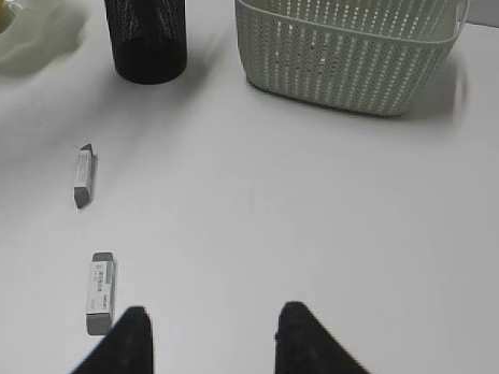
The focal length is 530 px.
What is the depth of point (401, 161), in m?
0.46
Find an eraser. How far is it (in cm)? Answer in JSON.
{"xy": [102, 272], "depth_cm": 37.1}
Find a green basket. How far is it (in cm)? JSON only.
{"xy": [357, 55], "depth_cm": 44.2}
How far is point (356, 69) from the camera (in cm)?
45.3
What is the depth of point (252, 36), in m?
0.47
